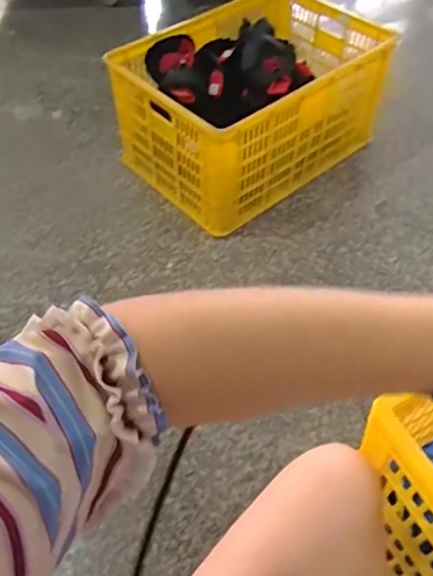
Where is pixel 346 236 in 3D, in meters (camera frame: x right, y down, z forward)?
(0.310, -0.123, 1.296)

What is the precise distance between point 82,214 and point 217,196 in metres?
0.336

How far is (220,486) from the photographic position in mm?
927

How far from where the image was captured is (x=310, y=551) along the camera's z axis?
1.652 feet

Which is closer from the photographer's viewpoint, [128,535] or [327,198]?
[128,535]

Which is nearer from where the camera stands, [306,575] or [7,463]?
[7,463]

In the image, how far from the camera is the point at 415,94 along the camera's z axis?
1.733 m

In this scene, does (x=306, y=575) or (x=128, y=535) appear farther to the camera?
(x=128, y=535)

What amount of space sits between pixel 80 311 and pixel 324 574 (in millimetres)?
378

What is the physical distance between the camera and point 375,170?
1428 mm

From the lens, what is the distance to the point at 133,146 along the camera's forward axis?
4.360ft

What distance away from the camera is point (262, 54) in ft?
4.153

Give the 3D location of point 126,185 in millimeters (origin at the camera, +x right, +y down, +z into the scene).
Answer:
(-231, -264, 1382)

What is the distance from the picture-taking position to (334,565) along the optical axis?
50.7 centimetres

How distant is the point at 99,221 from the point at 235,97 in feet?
1.507

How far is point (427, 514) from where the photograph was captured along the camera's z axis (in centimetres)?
58.6

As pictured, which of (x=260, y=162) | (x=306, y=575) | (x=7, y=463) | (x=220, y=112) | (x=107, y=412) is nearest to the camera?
(x=7, y=463)

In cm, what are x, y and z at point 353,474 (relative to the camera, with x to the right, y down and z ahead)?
(13.5, 18.4, 55.0)

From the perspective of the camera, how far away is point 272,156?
121.4 cm

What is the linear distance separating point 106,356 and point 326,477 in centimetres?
36.8

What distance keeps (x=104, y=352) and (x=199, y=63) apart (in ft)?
4.220

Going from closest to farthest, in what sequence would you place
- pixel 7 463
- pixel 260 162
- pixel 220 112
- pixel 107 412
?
pixel 7 463, pixel 107 412, pixel 260 162, pixel 220 112

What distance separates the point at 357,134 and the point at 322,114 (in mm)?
217
